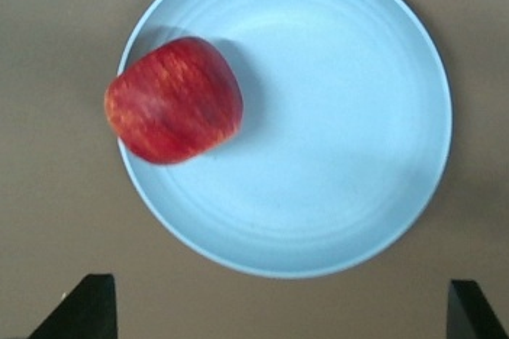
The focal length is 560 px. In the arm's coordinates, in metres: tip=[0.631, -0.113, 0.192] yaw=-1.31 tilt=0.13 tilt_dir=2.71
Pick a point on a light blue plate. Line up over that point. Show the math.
Light blue plate: pixel (331, 168)
Where the gripper would land: (326, 142)
Offset right in the picture ≈ 0.004 m
Offset up in the picture ≈ -0.018 m
Picture right, in the arm's axes = (cos(yaw), sin(yaw)) = (cos(-1.31), sin(-1.31)) = (0.258, -0.966)
Picture up, in the arm's axes = (-sin(yaw), cos(yaw)) = (0.966, 0.258)
Move = offset right × picture right + offset up × picture up = 0.004 × (0.258, -0.966) + (-0.018) × (0.966, 0.258) = (-0.016, -0.009) m
Goal = tip + move = (0.631, -0.113) + (-0.016, -0.009) = (0.615, -0.122) m
Distance to move = √((-0.016)² + (-0.009)²) = 0.018 m
Lined up already (within 0.02 m)? 0.018 < 0.02, so yes
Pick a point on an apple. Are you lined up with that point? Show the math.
Apple: pixel (173, 106)
Where the gripper would land: (326, 142)
Offset right in the picture ≈ -0.073 m
Offset up in the picture ≈ 0.035 m
Picture right, in the arm's axes = (cos(yaw), sin(yaw)) = (cos(-1.31), sin(-1.31)) = (0.258, -0.966)
Picture up, in the arm's axes = (-sin(yaw), cos(yaw)) = (0.966, 0.258)
Move = offset right × picture right + offset up × picture up = -0.073 × (0.258, -0.966) + 0.035 × (0.966, 0.258) = (0.015, 0.080) m
Goal = tip + move = (0.631, -0.113) + (0.015, 0.080) = (0.646, -0.033) m
Distance to move = √(0.015² + 0.080²) = 0.081 m
Lined up (within 0.02 m)? 0.081 ≥ 0.02, so no
